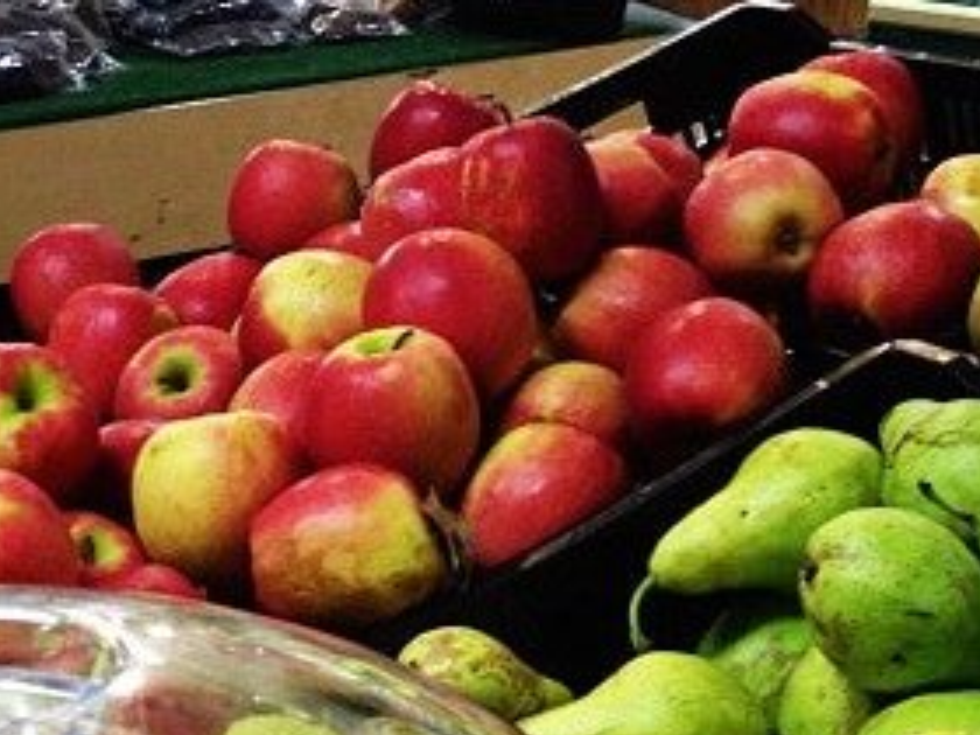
So how far away from us is the yellow-green apple at (348, 547) in this picture?
124 centimeters
What width must the gripper clear to close on the yellow-green apple at (348, 547)?
7 centimeters
